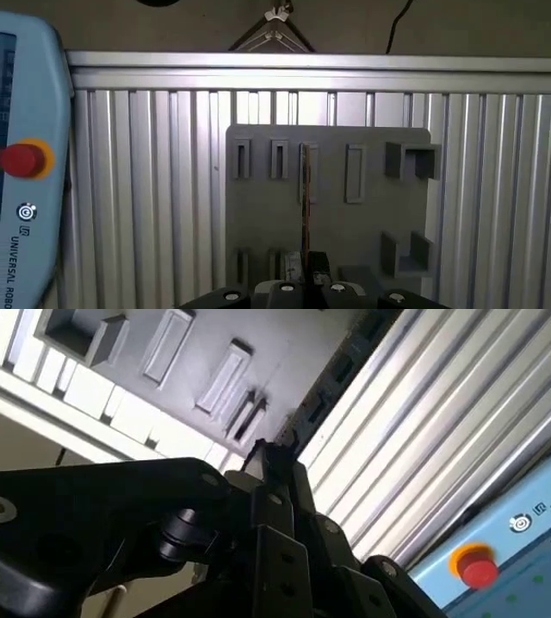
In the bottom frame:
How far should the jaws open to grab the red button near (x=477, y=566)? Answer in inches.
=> 1.0 in
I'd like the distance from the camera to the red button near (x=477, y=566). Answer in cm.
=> 34.0 cm
